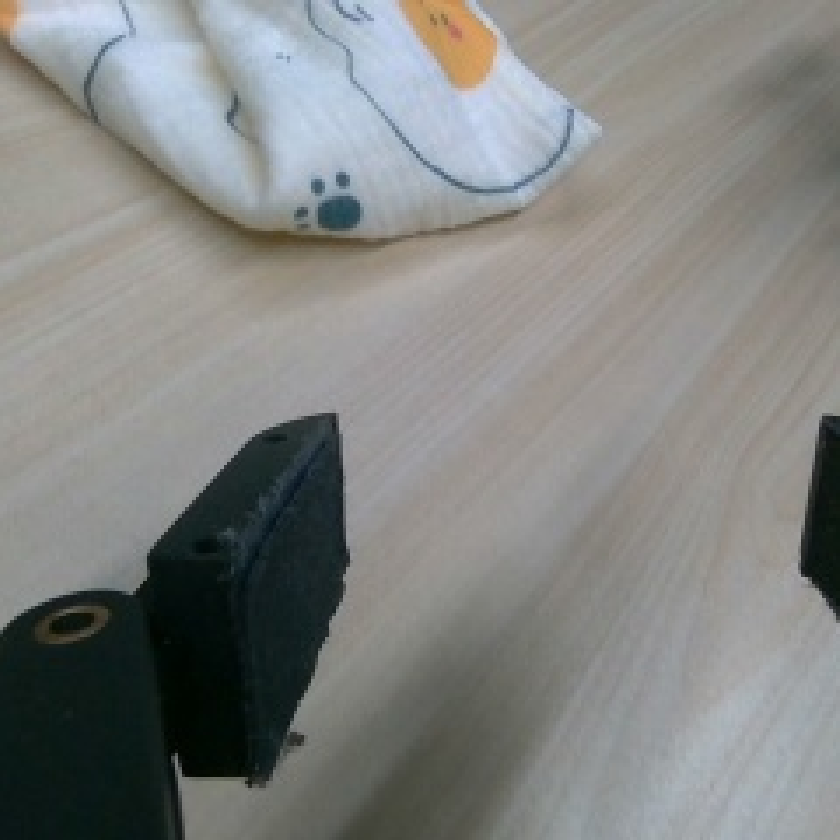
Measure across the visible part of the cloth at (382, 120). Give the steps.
Actual size ≈ 12.0 cm
Edges: (96, 120), (593, 120)
Apparent size = 593 - 96 = 497 px
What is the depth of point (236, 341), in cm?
15.8
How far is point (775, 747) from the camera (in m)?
0.14
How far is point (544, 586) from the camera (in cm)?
14.7
